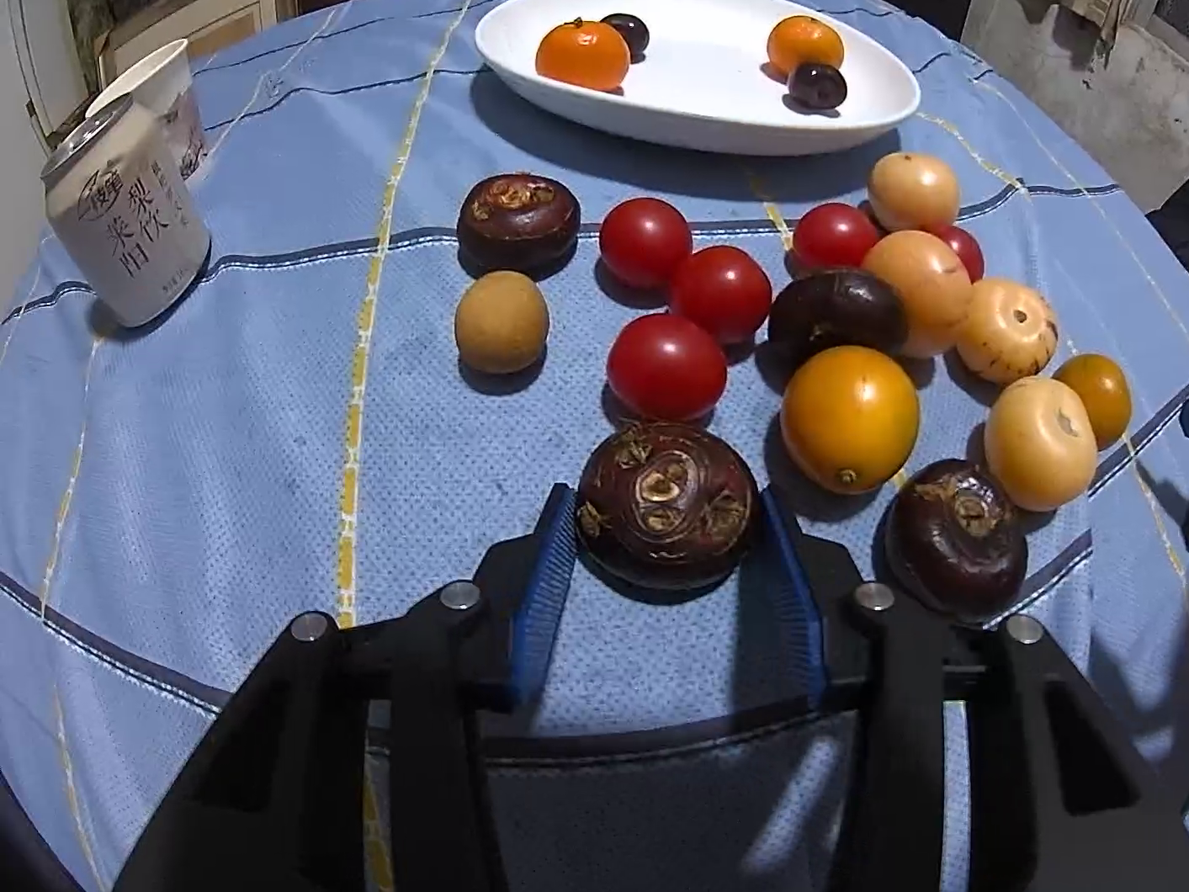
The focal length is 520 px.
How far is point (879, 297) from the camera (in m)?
0.133
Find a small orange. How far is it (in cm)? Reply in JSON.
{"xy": [581, 54], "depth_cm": 20.8}
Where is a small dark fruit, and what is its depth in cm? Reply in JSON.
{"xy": [666, 501], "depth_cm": 11.0}
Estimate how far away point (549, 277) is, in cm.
17.2
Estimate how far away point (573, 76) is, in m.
0.213
